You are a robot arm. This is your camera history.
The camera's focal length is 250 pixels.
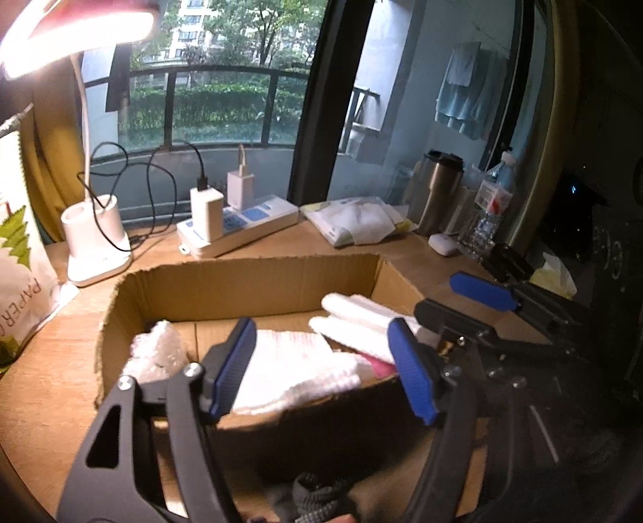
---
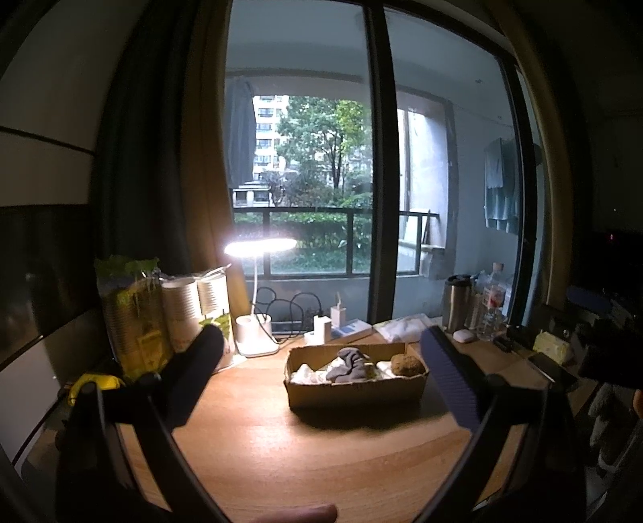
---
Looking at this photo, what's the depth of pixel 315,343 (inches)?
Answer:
23.6
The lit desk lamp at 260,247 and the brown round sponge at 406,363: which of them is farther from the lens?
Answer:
lit desk lamp
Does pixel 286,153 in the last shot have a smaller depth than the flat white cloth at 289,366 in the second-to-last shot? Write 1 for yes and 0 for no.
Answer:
0
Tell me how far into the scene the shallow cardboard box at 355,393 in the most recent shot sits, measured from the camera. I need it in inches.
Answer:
14.8
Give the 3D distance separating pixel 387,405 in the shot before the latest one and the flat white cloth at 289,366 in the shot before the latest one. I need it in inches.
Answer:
3.8
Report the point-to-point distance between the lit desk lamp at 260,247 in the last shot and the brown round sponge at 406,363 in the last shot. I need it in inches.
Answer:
14.2
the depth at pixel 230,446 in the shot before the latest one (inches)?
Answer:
5.4
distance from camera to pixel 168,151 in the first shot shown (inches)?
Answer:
14.8
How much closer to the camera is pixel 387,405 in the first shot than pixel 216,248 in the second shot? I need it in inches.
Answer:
14.7
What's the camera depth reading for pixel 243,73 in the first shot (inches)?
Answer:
13.9
